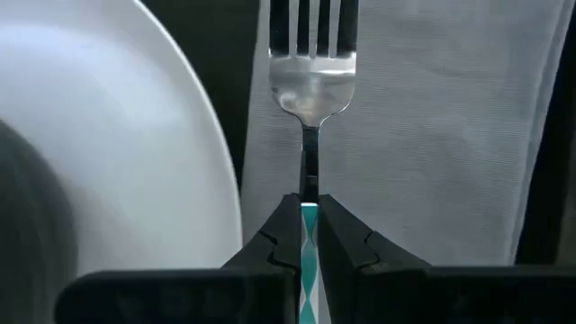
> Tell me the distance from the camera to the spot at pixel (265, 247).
2.6 inches
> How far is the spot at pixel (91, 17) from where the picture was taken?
5.1 inches
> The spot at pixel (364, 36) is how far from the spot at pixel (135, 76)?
4.1 inches
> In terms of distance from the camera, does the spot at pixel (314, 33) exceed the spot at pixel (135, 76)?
no
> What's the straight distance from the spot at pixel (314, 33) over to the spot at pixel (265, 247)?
3.4 inches
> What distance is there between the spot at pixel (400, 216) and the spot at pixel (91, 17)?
6.5 inches
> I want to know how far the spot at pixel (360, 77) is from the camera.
5.0 inches
